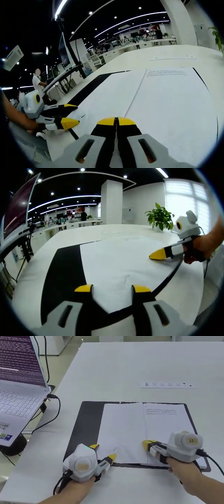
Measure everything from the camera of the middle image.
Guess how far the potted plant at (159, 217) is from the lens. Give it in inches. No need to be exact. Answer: It's about 26in away.
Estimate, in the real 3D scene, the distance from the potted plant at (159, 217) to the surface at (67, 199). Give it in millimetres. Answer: Close to 6197mm.
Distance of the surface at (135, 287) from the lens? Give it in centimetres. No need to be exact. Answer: Close to 10cm.
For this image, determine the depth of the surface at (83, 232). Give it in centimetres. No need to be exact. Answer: The surface at (83, 232) sits about 56cm away.
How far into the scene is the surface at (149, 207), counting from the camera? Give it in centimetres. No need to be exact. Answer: It's 225cm away.
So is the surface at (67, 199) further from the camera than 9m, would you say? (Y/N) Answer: N
